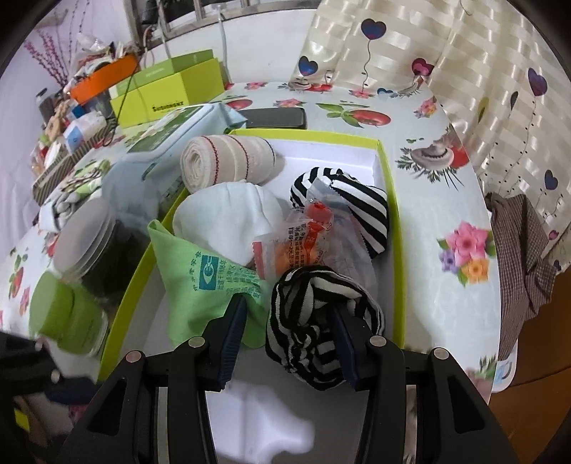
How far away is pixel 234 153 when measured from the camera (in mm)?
150

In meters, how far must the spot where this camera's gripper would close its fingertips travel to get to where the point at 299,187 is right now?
0.077

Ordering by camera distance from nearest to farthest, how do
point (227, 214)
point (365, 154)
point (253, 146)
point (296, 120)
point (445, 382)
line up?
point (445, 382)
point (227, 214)
point (253, 146)
point (365, 154)
point (296, 120)

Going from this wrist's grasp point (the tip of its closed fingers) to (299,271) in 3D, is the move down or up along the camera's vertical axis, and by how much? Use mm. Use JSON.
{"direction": "up", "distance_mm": 23}

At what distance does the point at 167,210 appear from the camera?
5.91 inches

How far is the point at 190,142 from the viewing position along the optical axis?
0.460ft

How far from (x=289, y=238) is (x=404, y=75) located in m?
0.434

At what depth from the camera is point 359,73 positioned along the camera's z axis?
32.5cm

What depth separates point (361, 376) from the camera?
62 millimetres

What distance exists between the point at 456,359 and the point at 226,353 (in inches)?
5.46

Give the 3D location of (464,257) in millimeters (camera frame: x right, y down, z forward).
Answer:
(139, 11, 127)

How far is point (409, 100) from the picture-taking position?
28.9 centimetres

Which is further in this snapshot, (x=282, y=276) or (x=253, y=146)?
(x=253, y=146)

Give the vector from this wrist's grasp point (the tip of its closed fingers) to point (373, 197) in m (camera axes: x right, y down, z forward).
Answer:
(0.056, -0.066, 0.003)

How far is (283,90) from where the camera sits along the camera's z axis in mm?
387

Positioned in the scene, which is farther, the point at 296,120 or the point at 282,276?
the point at 296,120

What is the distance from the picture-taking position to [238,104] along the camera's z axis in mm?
354

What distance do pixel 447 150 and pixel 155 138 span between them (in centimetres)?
30.3

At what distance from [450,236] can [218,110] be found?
9.69 inches

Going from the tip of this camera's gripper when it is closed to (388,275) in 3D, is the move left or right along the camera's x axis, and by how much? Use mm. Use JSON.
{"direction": "right", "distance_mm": 60}

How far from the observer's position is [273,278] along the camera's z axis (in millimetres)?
110

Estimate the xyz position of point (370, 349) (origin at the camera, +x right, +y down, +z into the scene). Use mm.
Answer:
(32, 39, 70)

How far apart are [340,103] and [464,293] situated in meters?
0.356

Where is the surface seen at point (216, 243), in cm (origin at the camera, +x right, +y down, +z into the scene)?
(-3.8, 0.0, 11.9)

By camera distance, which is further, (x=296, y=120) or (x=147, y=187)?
(x=296, y=120)

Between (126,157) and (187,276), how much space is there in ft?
0.462

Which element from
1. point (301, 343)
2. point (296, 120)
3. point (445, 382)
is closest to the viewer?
point (445, 382)
